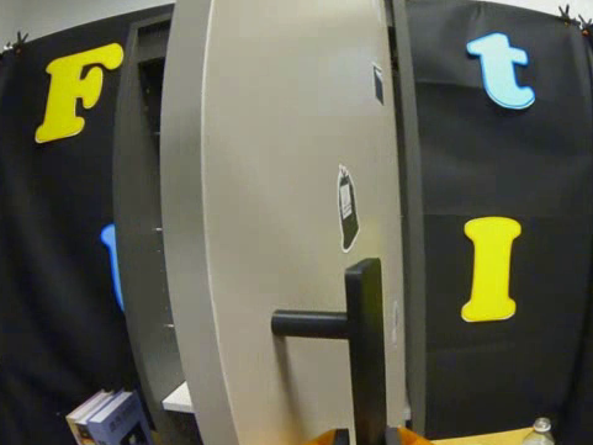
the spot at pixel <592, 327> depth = 806 millimetres
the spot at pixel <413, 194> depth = 388 millimetres
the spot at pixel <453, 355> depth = 880 millimetres
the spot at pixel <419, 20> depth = 874 millimetres
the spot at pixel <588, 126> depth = 820 millimetres
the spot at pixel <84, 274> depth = 905 millimetres
